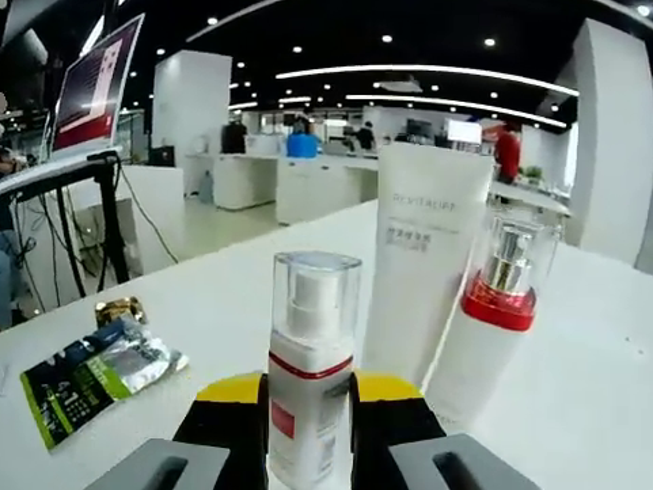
Of the pump bottle at (311, 369) and the standing white tube at (433, 266), the one farther from the camera is the standing white tube.
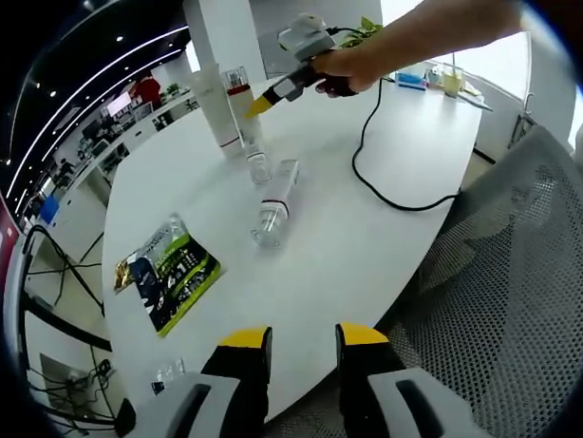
Of the tall white tube at (216, 106) and the green packet at (168, 270), the one farther from the camera is the tall white tube.
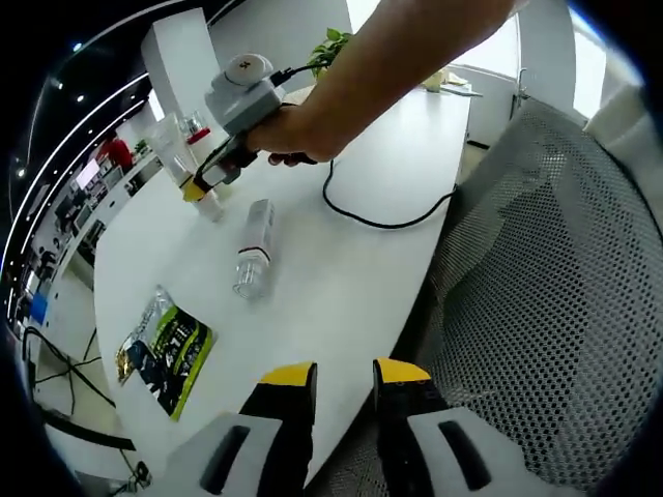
Of the table at (342, 280) and the small bottle at (210, 205), the one farther from the camera is the small bottle.
